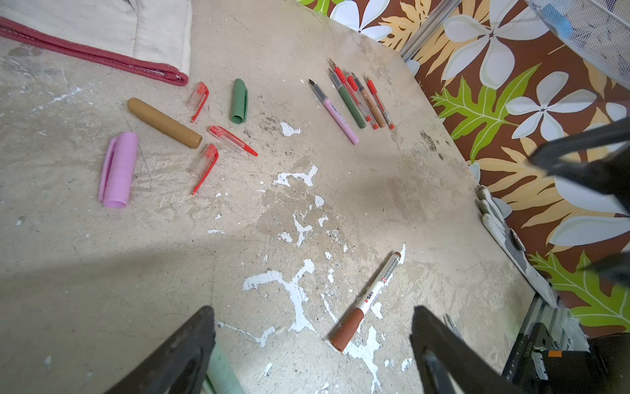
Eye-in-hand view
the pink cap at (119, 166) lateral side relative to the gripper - Left.
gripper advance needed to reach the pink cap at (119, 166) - 0.089 m.
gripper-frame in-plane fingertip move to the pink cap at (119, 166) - Left by 0.141 m, up by 0.033 m.
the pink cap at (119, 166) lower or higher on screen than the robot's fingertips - Higher.
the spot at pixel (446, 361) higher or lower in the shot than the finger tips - Lower.
